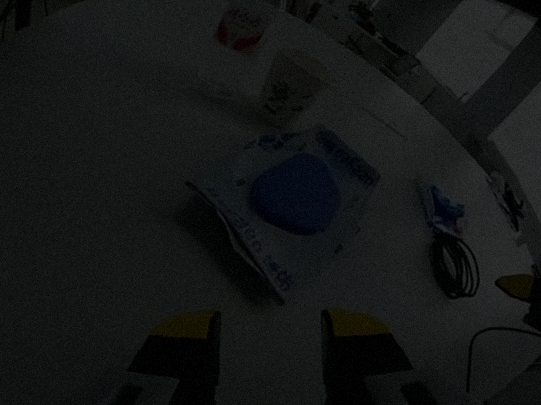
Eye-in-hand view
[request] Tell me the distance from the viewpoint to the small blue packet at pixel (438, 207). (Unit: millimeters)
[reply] roughly 392mm
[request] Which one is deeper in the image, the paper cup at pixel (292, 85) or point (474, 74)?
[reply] point (474, 74)
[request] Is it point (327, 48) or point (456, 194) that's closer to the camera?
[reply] point (456, 194)
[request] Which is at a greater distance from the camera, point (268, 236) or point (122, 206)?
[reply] point (268, 236)
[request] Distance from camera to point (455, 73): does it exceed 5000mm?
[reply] no
